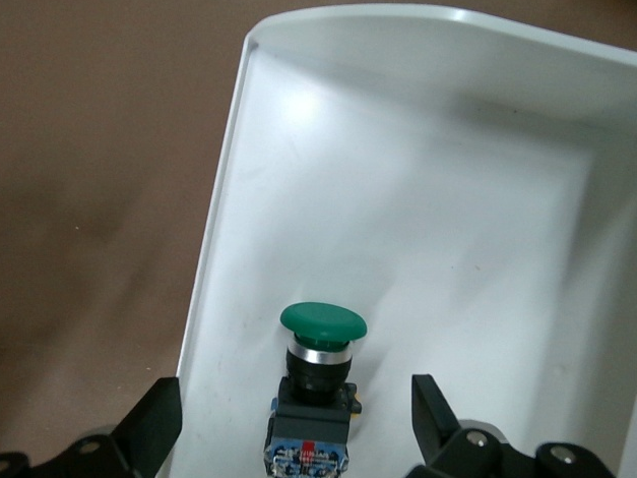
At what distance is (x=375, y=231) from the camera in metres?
0.187

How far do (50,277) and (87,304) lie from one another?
31 millimetres

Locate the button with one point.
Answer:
[318, 387]

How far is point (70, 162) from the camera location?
0.263 metres

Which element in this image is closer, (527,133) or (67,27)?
(527,133)

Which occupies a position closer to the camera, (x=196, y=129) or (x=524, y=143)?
(x=524, y=143)

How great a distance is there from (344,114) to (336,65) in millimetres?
22

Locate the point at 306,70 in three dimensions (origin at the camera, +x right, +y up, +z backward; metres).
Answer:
(-0.006, 0.077, -0.180)

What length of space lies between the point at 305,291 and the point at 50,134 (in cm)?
20.9

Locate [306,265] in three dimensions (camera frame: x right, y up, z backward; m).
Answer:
(-0.006, -0.013, -0.187)

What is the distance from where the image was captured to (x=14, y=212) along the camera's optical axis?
0.265 m

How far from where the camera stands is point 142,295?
10.71 inches

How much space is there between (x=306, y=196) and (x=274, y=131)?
0.109 feet

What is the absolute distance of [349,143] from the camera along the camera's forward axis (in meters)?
0.184

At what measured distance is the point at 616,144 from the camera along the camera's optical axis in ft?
0.610

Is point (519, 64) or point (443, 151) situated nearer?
point (519, 64)

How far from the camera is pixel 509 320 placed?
19.3cm

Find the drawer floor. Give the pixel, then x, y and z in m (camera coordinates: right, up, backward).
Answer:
[483, 250], at (0.080, -0.006, -0.189)

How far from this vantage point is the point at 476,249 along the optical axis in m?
0.189
